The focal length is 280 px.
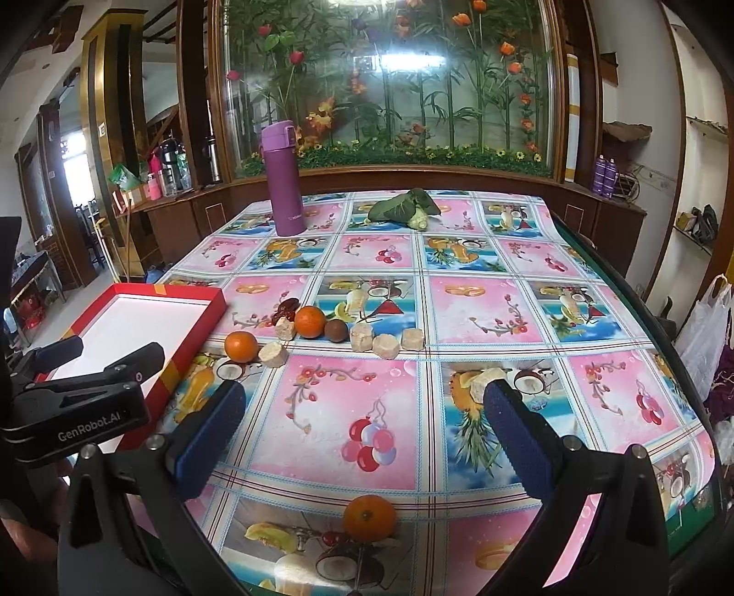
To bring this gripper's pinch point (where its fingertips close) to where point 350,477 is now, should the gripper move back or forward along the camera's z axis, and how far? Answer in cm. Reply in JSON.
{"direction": "forward", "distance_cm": 4.3}

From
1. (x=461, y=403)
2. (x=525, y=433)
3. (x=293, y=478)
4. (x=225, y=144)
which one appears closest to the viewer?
(x=525, y=433)

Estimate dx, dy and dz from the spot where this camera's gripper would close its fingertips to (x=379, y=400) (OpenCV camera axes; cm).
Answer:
(1.2, 4.6, 9.8)

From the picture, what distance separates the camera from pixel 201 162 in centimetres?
134.8

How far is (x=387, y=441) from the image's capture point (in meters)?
0.20

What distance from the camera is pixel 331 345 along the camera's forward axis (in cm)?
28.5

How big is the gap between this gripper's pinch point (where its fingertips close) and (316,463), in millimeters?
103

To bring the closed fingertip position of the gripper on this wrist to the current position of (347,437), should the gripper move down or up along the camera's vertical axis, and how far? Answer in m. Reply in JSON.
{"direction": "down", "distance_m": 0.067}

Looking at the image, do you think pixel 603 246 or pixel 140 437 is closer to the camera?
pixel 140 437

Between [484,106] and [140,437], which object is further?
[484,106]

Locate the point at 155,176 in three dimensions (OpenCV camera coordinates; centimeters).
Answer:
(-135.8, -82.3, 133.8)

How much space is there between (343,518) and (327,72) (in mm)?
1567

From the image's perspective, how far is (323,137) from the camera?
49.48 inches

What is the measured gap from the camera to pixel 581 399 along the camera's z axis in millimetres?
196

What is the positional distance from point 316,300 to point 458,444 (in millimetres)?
237

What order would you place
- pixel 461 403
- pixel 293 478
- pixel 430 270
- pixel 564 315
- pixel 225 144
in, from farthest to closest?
pixel 225 144
pixel 430 270
pixel 564 315
pixel 461 403
pixel 293 478

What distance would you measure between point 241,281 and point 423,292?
0.27m

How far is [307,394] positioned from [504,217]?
0.55 m

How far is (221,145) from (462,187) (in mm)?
1306

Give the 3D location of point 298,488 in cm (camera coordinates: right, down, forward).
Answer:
(-4.6, 13.1, 16.5)

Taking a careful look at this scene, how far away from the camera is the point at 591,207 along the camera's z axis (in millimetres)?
1038

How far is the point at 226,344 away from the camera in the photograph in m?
0.26

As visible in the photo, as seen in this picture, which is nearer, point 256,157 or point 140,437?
point 140,437

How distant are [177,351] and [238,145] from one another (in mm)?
1524

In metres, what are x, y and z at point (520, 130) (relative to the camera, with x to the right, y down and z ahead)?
(0.820, -0.894, 1.100)

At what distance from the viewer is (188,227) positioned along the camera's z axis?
1.38 metres

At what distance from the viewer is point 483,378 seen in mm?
219
